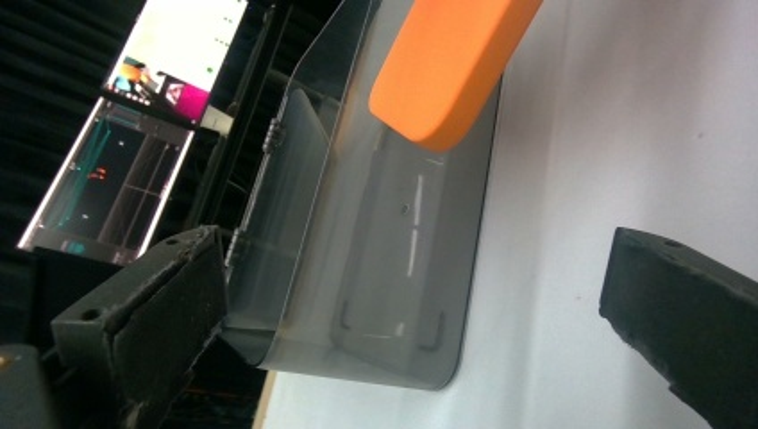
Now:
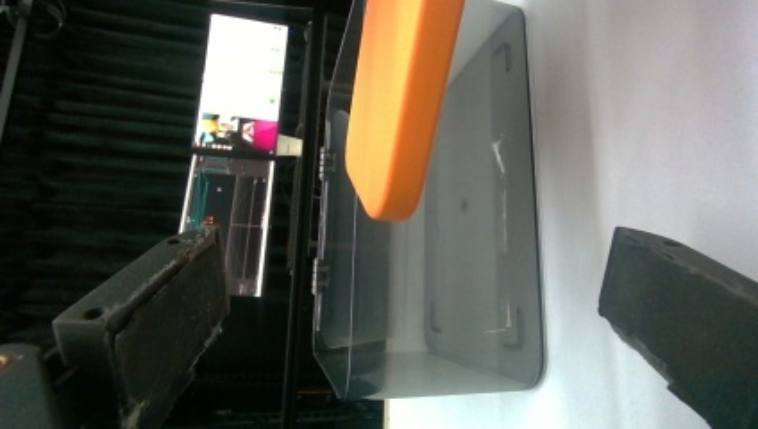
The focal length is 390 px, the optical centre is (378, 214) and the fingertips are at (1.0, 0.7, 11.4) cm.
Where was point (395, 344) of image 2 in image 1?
[297, 333]
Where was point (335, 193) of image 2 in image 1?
[274, 170]
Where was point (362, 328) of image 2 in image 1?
[267, 311]
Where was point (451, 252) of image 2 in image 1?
[379, 254]
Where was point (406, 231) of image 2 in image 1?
[332, 231]
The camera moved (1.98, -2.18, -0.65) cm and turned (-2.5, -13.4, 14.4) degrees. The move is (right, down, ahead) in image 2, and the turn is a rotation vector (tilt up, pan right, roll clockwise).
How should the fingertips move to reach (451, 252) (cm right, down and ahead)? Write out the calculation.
Match in image 1: (379, 254)
Lens distortion: small
With the camera's turn undone = (379, 254) rotated by (2.5, 13.4, -14.4) degrees = (479, 225)
Parallax in x = 479 - 451 = 28 px
Pixels from centre = 479 - 378 = 101 px
Depth = (focal length * move right - pixels from centre * move ahead) / parallax = (390 * 1.98 - 101 * (-0.65)) / 28 = (772.2 - (-65.65)) / 28 = 837.85 / 28 = 29.9 cm
Right of the camera = (x - centre x) * depth / focal length = (451 - 378) * 29.9 / 390 = 5.6 cm
Down from the camera = (y - centre y) * depth / focal length = (252 - 214) * 29.9 / 390 = 2.9 cm
Offset = (right, down, depth) - fingertips = (5.6, 2.9, 29.9) - (1.0, 0.7, 11.4) = (4.6, 2.2, 18.5) cm
Would the fingertips close on that exact spot? no
